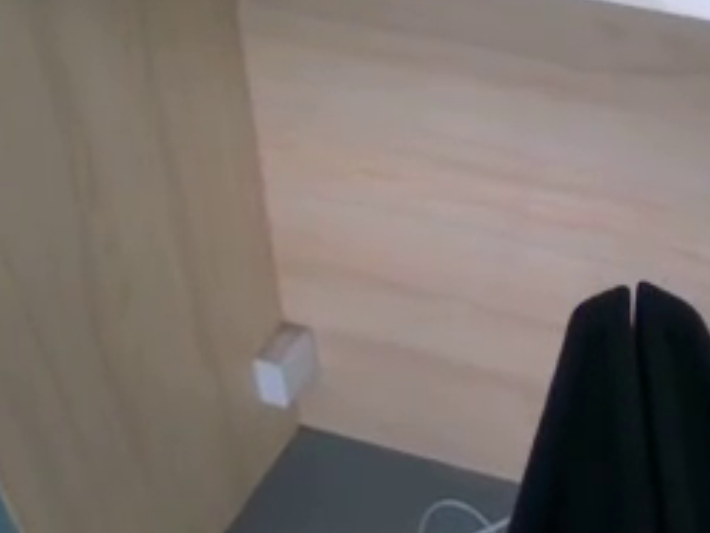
[request] Is point (280, 391) nearer to the camera than point (235, 89), or the other way round?
[reply] Point (235, 89)
[request] What depth would a depth sensor at the camera report for point (437, 468) in cm?
[reply] 130 centimetres
[request] Guess how far point (546, 66) is from the lens. In cm, please.
[reply] 90 centimetres
